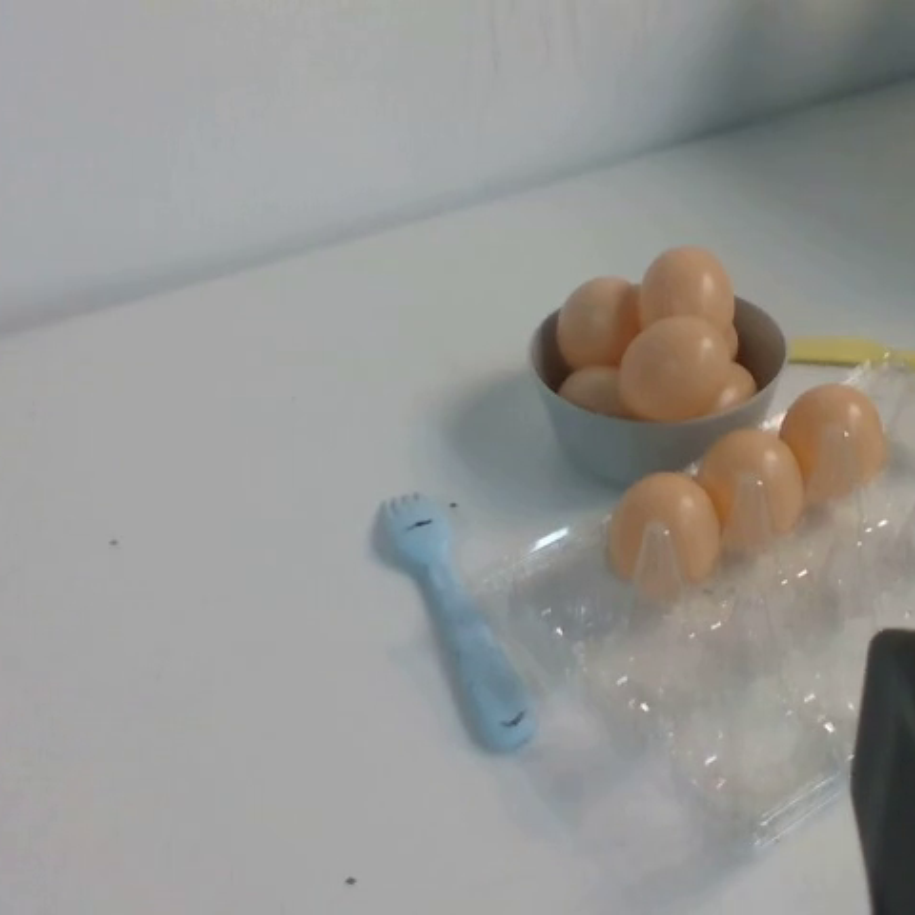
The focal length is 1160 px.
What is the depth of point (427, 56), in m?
0.733
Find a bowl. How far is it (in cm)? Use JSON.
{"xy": [616, 448], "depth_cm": 51.7}
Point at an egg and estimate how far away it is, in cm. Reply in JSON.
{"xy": [675, 366], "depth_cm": 49.4}
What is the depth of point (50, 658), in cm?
48.6
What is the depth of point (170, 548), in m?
0.536
